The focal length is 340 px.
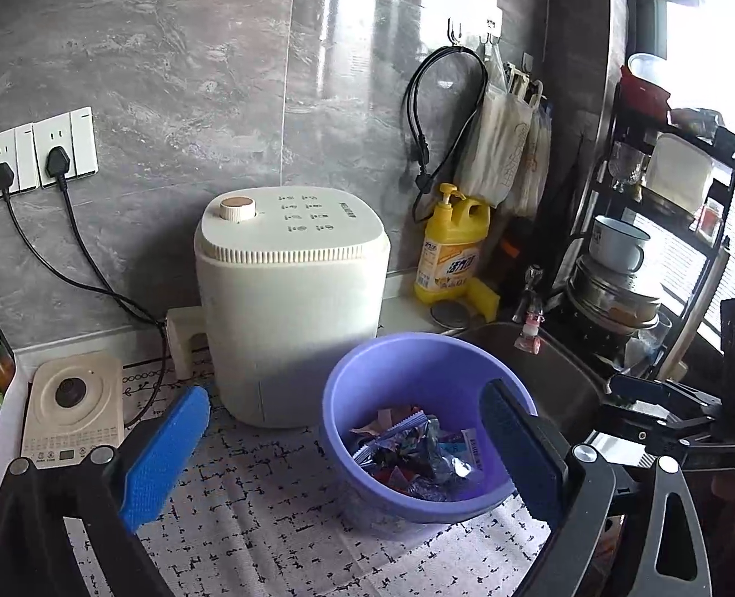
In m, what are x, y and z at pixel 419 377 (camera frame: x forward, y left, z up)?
(0.367, -0.058, -0.086)

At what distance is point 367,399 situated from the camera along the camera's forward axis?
0.35m

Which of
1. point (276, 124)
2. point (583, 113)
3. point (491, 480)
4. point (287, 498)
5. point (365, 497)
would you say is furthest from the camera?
point (583, 113)

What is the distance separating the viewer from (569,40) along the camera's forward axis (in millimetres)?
494

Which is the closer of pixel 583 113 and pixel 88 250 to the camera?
pixel 88 250

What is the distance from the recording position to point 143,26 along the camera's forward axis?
0.24 meters

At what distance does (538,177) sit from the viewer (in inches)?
24.15

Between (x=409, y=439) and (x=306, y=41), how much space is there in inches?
19.30

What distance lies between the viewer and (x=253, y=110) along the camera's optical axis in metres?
0.38

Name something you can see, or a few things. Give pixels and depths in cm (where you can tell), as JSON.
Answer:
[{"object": "scale", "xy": [71, 411], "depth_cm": 31.4}, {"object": "white appliance", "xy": [288, 311], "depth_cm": 30.4}, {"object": "patterned counter mat", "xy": [254, 544], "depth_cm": 27.7}, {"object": "purple plastic bucket", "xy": [399, 366], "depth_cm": 35.6}, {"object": "dish rack", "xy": [676, 244]}]

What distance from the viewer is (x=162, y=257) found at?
0.42 m

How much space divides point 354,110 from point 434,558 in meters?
0.59

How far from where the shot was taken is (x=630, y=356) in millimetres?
577

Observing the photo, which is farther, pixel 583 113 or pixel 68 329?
pixel 583 113

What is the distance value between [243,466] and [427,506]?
0.25 meters

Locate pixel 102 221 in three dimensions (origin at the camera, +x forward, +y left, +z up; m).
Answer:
(0.344, 0.348, 0.101)

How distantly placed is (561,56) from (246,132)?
2.287 feet

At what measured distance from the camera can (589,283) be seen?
1.896ft
